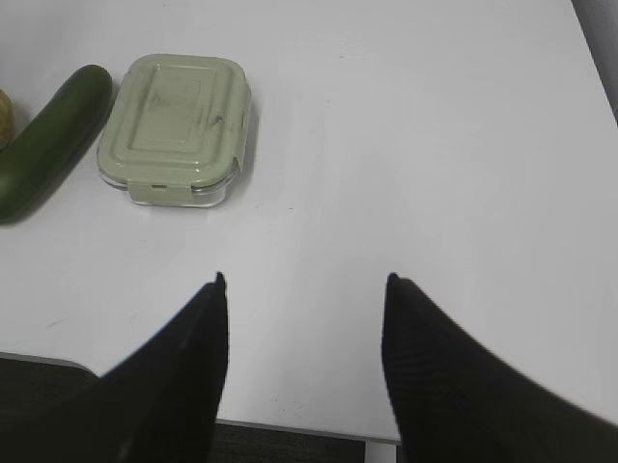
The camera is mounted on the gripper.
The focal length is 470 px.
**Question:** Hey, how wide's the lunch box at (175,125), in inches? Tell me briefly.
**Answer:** The width across the lunch box at (175,125) works out to 4.2 inches.

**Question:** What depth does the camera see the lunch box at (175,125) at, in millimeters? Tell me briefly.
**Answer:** The lunch box at (175,125) sits 363 millimeters from the camera.

